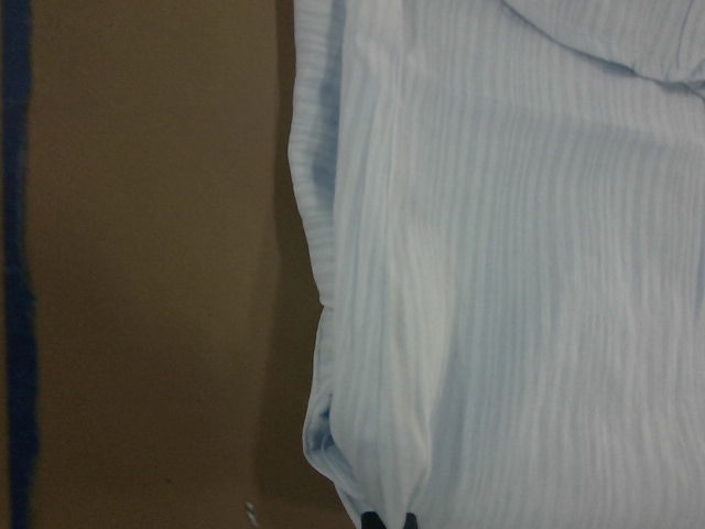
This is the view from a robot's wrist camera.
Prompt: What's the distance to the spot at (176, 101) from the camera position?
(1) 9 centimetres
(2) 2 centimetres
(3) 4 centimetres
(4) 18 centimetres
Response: 4

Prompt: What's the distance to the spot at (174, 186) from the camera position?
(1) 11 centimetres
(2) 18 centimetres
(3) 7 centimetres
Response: 2

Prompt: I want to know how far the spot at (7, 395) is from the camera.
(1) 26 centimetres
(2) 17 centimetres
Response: 2

